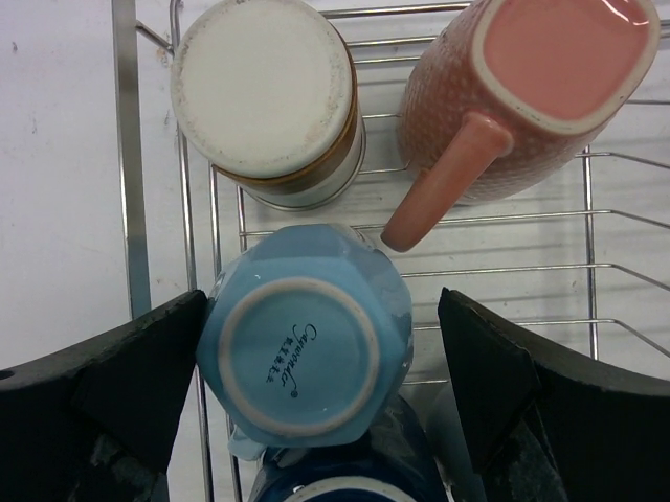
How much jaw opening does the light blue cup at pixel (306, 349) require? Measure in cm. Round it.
7 cm
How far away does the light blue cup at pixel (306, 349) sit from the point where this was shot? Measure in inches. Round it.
5 in
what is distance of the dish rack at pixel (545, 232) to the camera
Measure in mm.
248 mm
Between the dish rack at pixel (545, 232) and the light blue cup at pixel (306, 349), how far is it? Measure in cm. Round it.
19 cm
